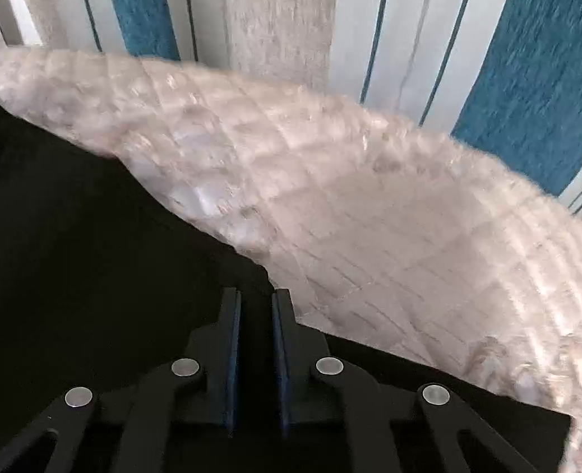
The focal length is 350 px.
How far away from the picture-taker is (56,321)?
0.11 m

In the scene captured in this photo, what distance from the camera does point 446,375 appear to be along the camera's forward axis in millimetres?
116

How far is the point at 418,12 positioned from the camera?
9.36 inches

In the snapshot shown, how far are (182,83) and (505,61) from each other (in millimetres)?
266

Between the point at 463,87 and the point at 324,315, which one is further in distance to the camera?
the point at 463,87

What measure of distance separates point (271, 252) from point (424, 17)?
0.25 m

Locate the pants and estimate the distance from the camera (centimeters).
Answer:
(31, 286), 11.5 centimeters

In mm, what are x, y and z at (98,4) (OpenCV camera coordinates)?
(-229, -284, 302)

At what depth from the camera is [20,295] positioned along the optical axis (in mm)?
111

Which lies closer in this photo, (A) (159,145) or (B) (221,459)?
(B) (221,459)

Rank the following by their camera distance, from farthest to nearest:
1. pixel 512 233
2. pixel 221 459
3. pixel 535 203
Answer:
pixel 535 203
pixel 512 233
pixel 221 459

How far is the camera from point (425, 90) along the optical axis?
1.039ft

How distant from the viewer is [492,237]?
7.02 inches

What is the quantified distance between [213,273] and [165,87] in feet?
0.52

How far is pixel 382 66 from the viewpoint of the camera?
0.28 metres

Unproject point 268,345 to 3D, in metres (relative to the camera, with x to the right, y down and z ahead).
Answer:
(-0.008, 0.039, 0.120)

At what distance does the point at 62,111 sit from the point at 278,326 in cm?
22.1

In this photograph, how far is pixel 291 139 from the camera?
200 millimetres
